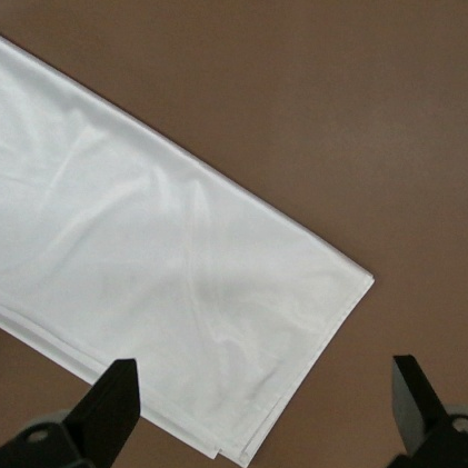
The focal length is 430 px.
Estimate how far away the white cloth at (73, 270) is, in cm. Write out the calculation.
Real size ≈ 35.6 cm
Edges: (28, 344), (159, 135)
Apparent size = √((159 - 28)² + (344 - 135)²) = 247 px
Distance from the camera = focal length · real size / apparent size = 430 · 35.6 / 247 = 62.0 cm
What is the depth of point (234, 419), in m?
0.61
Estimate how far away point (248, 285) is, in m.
0.60
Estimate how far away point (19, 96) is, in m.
0.60
